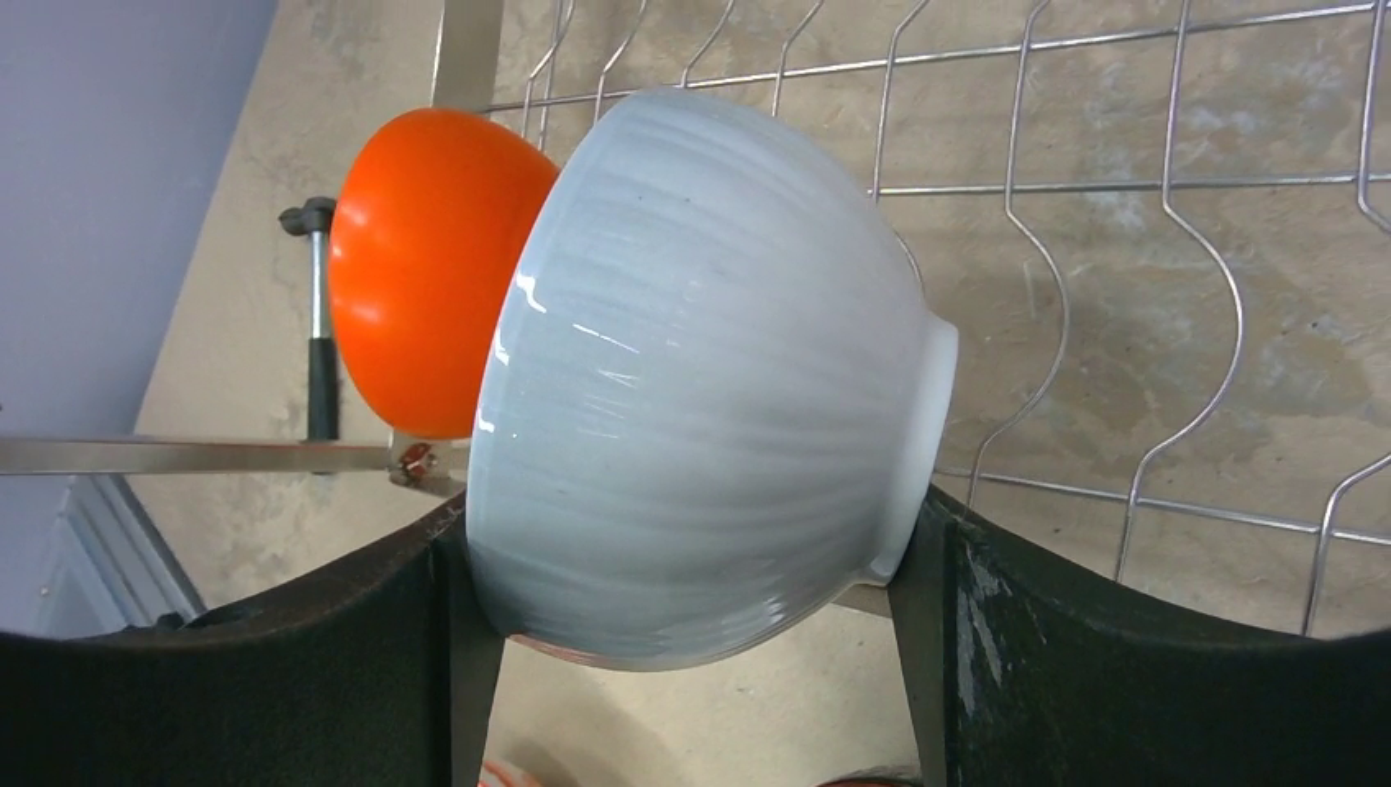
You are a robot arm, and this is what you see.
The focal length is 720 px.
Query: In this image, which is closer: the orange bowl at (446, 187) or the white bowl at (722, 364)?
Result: the white bowl
